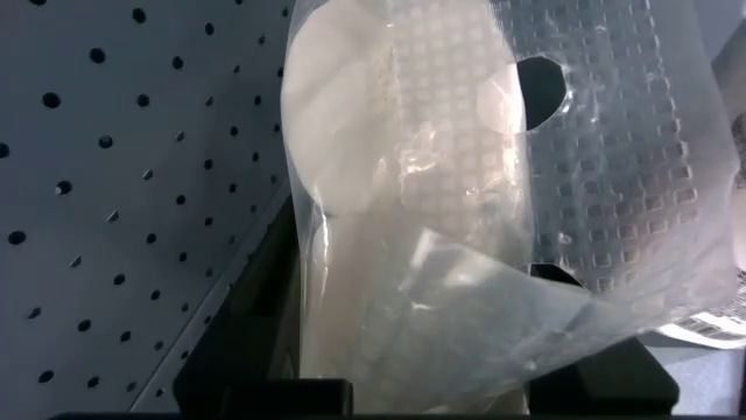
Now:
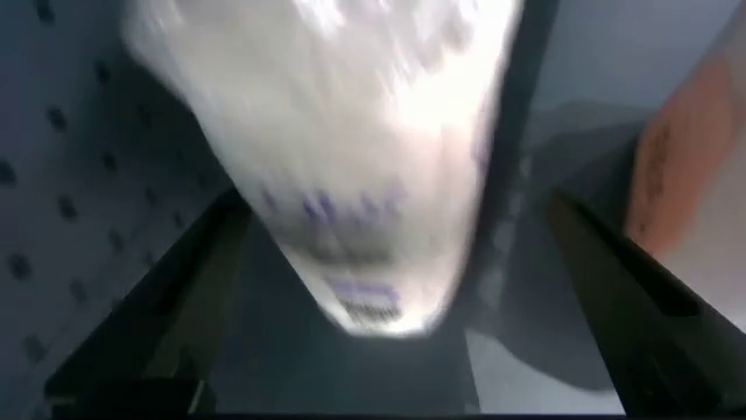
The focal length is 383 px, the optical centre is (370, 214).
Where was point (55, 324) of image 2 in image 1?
[221, 261]
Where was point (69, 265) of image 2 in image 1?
[231, 224]
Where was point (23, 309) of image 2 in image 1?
[208, 248]
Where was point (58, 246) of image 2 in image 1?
[227, 211]
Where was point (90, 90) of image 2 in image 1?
[250, 113]
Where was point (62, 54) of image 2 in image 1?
[240, 92]
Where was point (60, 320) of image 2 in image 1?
[223, 258]
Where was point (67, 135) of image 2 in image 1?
[237, 142]
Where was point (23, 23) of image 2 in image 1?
[225, 77]
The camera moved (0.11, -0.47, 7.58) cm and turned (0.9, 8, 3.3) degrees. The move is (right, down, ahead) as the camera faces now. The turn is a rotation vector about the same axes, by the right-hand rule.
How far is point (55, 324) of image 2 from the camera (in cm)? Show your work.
Match in image 1: (221, 261)
Lens distortion: small
Without the rotation = (221, 261) rotated by (-0.9, -8, -3.3) degrees = (158, 281)
Disparity in x = 158 - 55 = 103 px
Pixels from centre = 158 - 370 = -212 px
Depth = (focal length * move right - pixels from centre * move ahead) / disparity = (383 * 0.11 - (-212) * 7.58) / 103 = (42.13 - (-1606.96)) / 103 = 1649.09 / 103 = 16.0 cm
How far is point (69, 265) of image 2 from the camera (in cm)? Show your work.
Match in image 1: (231, 224)
Lens distortion: small
Without the rotation = (231, 224) rotated by (-0.9, -8, -3.3) degrees = (168, 241)
Disparity in x = 168 - 69 = 99 px
Pixels from centre = 168 - 370 = -202 px
Depth = (focal length * move right - pixels from centre * move ahead) / disparity = (383 * 0.11 - (-202) * 7.58) / 99 = (42.13 - (-1531.16)) / 99 = 1573.29 / 99 = 15.9 cm
